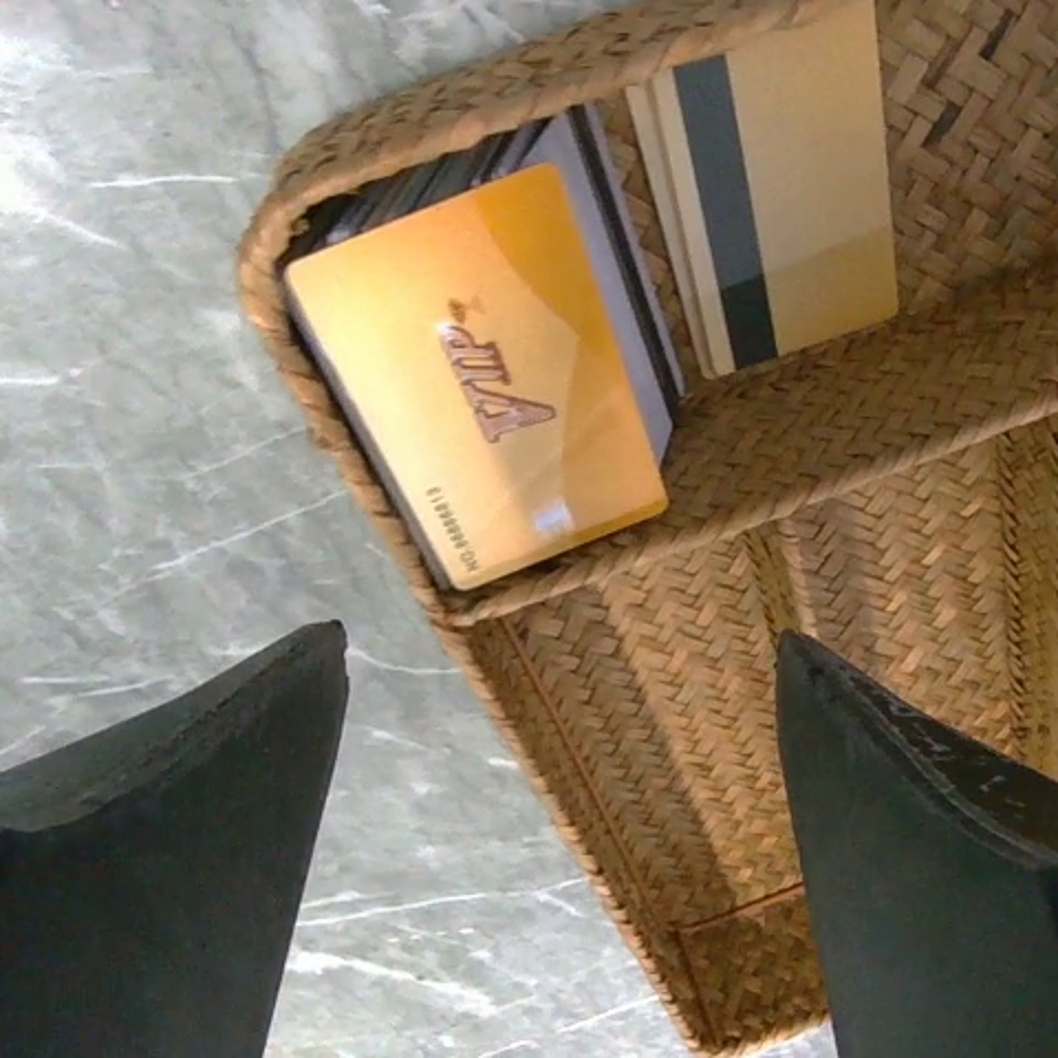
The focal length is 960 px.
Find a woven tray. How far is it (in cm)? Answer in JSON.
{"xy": [1050, 490], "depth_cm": 27.3}
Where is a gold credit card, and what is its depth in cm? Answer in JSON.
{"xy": [452, 307], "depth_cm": 18.6}
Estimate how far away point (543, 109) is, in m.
0.164
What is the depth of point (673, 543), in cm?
22.1
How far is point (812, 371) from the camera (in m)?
0.258
